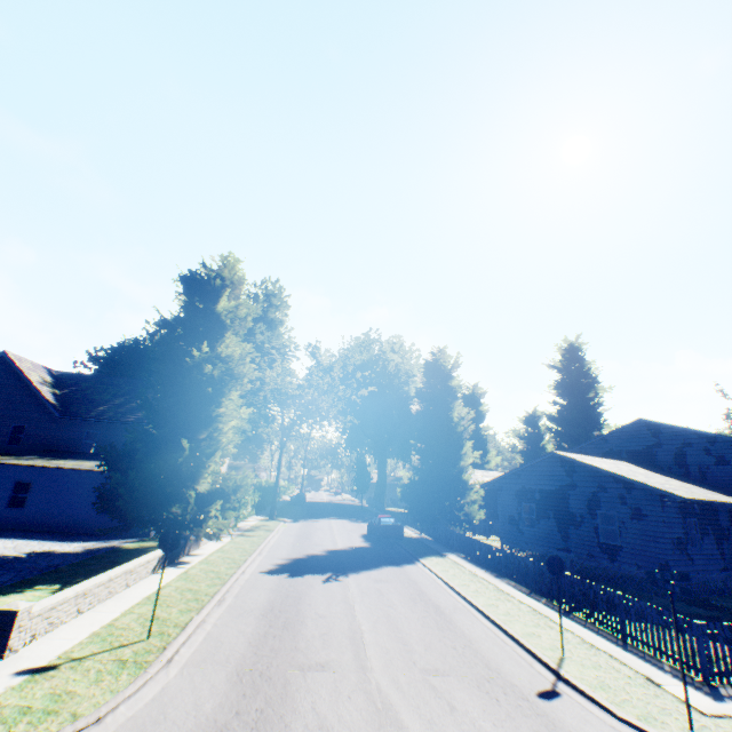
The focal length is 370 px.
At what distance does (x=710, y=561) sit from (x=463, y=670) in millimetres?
18105

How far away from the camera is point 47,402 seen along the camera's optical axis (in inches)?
1056

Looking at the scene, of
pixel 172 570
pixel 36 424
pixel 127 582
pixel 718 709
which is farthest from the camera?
pixel 36 424

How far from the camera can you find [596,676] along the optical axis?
8.41 meters

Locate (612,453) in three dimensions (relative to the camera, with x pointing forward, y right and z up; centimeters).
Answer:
(2930, 1973, -700)

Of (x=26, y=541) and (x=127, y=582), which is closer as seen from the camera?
(x=127, y=582)

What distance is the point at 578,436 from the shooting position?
46.5m

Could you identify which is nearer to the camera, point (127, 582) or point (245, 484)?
point (127, 582)

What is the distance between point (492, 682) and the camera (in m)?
8.01

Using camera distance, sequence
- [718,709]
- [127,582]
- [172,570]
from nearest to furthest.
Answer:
[718,709], [127,582], [172,570]

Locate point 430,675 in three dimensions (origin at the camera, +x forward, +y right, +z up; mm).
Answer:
(8078, 1426, -6829)

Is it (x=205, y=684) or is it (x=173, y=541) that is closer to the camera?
(x=205, y=684)

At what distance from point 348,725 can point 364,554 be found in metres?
15.9

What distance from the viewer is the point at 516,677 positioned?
8305 mm

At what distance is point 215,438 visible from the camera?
18.3 m

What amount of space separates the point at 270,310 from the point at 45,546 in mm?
31763

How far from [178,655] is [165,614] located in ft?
7.67

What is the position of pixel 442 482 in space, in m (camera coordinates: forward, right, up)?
(28.86, 6.00, -9.15)

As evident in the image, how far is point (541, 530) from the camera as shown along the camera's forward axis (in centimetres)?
2259

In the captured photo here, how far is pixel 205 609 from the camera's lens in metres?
10.6

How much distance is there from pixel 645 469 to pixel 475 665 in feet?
70.7

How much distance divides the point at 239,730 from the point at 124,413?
27.8m

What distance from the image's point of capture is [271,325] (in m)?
46.1
